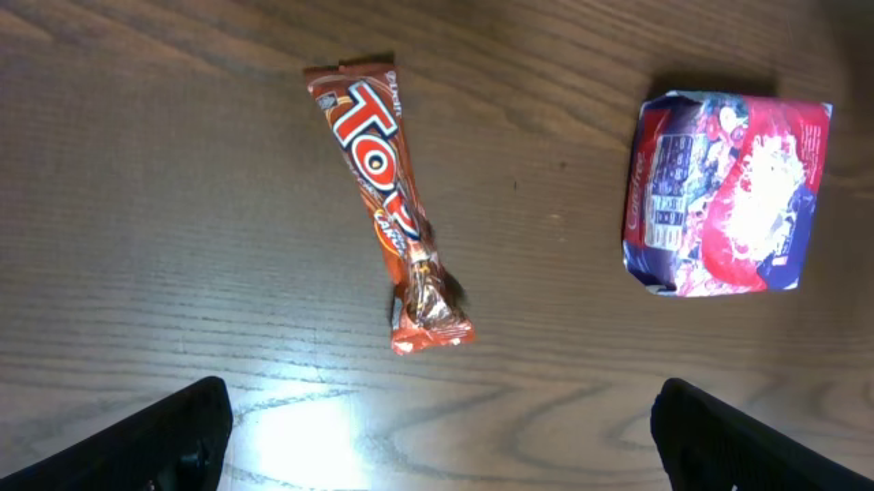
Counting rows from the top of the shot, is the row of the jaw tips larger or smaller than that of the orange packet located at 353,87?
larger

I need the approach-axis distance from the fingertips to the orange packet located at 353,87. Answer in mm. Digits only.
176

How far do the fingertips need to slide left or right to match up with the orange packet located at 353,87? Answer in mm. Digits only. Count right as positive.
-46

